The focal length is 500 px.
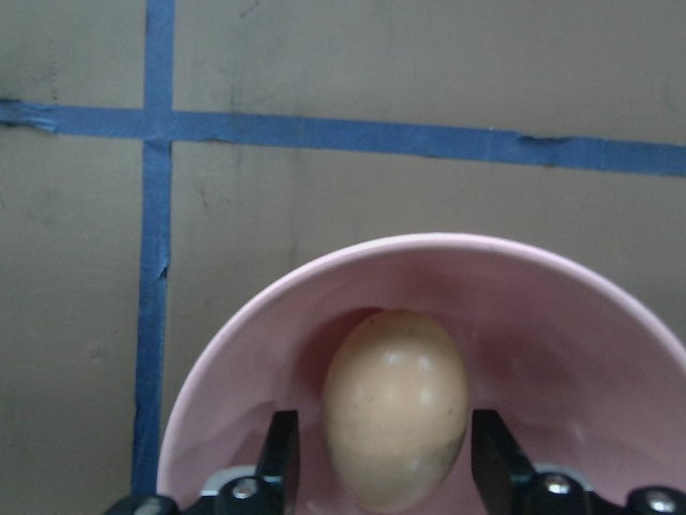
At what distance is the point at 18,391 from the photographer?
0.18m

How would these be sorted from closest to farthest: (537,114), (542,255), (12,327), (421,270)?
1. (542,255)
2. (421,270)
3. (537,114)
4. (12,327)

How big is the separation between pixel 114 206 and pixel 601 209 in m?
0.16

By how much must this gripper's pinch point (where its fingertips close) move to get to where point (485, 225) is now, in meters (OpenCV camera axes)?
(0.033, -0.069, 0.002)

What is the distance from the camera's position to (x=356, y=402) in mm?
135

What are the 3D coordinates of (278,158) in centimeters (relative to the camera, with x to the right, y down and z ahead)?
(-2.3, -3.3, 16.7)

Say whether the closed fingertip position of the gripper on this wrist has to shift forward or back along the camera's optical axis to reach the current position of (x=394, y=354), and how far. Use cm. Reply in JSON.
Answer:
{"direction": "back", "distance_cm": 2.4}

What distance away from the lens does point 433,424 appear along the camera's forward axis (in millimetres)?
132

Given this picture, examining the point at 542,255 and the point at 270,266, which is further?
the point at 270,266

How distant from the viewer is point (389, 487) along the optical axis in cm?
13.4

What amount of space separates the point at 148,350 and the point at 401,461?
0.326 ft

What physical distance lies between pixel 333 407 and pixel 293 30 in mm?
120

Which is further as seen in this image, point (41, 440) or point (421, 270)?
point (41, 440)

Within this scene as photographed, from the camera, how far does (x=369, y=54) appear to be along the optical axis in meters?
0.16

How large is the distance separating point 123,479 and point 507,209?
16.7 centimetres

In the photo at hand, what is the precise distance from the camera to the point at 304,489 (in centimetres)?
11.8

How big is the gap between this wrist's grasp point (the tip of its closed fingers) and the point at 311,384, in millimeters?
29

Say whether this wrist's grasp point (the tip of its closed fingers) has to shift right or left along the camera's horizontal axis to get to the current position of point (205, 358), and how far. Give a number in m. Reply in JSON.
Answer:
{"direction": "left", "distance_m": 0.046}

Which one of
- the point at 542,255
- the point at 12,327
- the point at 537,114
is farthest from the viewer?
the point at 12,327

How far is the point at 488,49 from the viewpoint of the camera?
0.16 m

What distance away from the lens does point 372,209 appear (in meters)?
0.17

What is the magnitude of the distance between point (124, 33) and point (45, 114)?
4.0 cm

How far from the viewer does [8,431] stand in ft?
0.61

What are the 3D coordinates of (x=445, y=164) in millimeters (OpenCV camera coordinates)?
(32, -30, 162)

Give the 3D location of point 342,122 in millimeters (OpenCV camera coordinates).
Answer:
(-2, -44, 164)

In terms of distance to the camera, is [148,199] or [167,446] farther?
[148,199]

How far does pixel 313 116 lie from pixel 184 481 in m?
0.12
